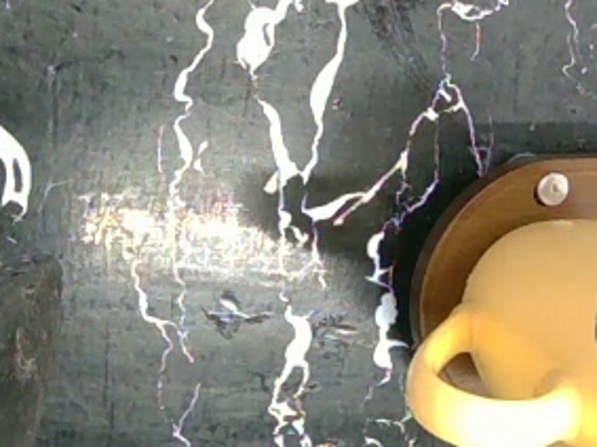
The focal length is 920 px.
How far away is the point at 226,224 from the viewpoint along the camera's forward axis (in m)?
0.313

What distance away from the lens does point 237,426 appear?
13.11 inches

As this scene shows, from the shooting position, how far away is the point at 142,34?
0.290 m

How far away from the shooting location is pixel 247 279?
0.320m

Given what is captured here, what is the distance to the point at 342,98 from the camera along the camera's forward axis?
0.313 m

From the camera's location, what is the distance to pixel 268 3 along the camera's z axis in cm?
29.8

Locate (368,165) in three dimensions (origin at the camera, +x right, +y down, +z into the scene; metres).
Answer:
(0.025, -0.021, 0.321)

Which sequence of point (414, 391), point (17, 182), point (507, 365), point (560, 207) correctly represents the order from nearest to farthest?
point (414, 391) < point (507, 365) < point (17, 182) < point (560, 207)

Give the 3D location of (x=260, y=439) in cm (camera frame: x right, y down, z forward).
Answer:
(-1.3, 7.8, 33.6)

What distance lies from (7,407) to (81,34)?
0.179 m

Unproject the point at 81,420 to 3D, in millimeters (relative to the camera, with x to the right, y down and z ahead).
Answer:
(-73, 66, 317)

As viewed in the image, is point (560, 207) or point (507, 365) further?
point (560, 207)

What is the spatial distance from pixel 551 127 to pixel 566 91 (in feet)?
0.047

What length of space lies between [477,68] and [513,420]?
14.9 cm

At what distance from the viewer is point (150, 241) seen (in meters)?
0.308

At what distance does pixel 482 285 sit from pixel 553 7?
11.1 cm

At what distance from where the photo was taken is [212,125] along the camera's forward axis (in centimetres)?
30.3

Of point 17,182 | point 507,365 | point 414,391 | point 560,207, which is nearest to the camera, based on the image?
point 414,391

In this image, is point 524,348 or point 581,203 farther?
point 581,203

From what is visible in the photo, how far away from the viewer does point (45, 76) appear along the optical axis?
28.6 centimetres

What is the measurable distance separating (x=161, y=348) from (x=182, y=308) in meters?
0.016

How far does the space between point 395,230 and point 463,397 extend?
11.8 centimetres

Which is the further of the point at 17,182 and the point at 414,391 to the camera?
the point at 17,182
